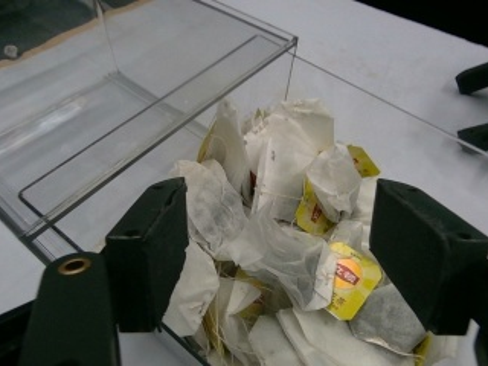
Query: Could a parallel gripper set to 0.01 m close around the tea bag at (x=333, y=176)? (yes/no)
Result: No.
